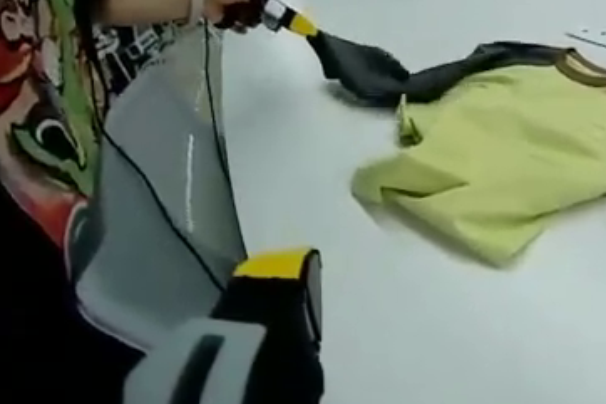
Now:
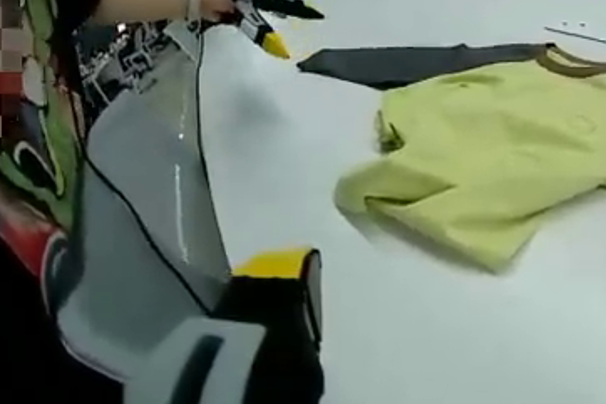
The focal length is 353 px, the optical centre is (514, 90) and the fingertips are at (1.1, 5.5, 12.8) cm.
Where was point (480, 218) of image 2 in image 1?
[489, 215]
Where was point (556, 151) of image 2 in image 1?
[567, 157]
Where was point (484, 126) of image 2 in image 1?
[500, 127]
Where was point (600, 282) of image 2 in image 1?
[598, 285]
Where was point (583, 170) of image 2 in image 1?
[591, 177]
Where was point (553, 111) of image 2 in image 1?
[567, 117]
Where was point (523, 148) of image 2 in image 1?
[535, 151]
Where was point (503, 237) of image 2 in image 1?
[509, 235]
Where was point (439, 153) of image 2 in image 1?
[455, 150]
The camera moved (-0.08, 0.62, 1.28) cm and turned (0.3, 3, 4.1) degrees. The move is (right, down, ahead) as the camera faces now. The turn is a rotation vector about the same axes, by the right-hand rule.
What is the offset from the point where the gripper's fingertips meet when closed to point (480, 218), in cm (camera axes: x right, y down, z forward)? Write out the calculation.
Same point in image 1: (489, 215)
Lens distortion: small
Without the rotation = (489, 215) rotated by (-0.3, -3, -4.1) degrees = (479, 220)
Disparity in y = 220 − 218 = 2 px, too small to triangulate
Estimated depth ≈ 25.0 cm
Right of the camera ≈ -2.5 cm
Down from the camera ≈ 9.5 cm
From the fingertips = (right, down, depth) − fingertips = (-2.5, 9.5, 25.0) − (1.1, 5.5, 12.8) = (-3.6, 4.0, 12.2) cm
Between the fingers? no
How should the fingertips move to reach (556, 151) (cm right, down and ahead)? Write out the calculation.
Same point in image 1: (567, 157)
Lens distortion: small
Without the rotation = (567, 157) rotated by (-0.3, -3, -4.1) degrees = (553, 155)
Disparity in y = 155 − 151 = 4 px, too small to triangulate
Estimated depth ≈ 32.7 cm
Right of the camera ≈ 4.0 cm
Down from the camera ≈ 5.8 cm
From the fingertips = (right, down, depth) − fingertips = (4.0, 5.8, 32.7) − (1.1, 5.5, 12.8) = (2.9, 0.3, 19.9) cm
Between the fingers? no
